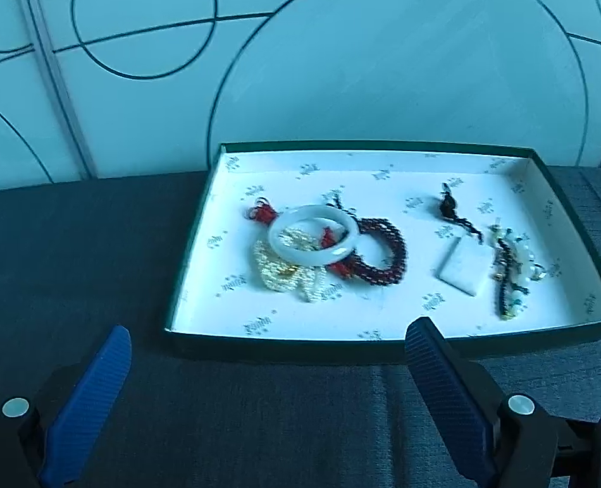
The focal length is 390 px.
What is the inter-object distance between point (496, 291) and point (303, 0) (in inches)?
11.87

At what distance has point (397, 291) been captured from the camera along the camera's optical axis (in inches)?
11.53

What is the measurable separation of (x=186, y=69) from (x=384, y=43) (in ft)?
0.646

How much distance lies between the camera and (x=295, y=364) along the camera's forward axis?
254 mm

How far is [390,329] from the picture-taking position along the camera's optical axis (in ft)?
0.890

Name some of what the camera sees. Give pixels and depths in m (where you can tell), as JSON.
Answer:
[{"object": "pale bead strand", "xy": [511, 265]}, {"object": "grey cushion", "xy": [264, 464], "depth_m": 0.210}, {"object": "green-rimmed box", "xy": [201, 224], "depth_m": 0.311}, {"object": "white bangle", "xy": [313, 236]}, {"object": "white flat pendant", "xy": [462, 268], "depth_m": 0.302}, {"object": "dark red bead bracelet", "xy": [381, 252]}]

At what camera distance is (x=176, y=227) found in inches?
13.47

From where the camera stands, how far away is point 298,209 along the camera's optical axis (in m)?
0.333

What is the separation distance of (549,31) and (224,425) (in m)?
0.482

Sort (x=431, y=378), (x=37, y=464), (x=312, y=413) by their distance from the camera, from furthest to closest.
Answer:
(x=312, y=413) > (x=431, y=378) > (x=37, y=464)

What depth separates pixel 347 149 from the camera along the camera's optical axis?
0.368 meters

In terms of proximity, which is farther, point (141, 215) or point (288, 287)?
point (141, 215)

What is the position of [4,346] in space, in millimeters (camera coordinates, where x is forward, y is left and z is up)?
(252, 250, -93)

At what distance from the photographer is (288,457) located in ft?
0.700

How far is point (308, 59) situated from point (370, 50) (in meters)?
0.062

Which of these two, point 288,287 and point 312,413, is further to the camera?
point 288,287

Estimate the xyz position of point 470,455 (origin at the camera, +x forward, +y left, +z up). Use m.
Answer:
(0.067, -0.036, -0.044)

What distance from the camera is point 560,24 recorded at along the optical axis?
30.5 centimetres
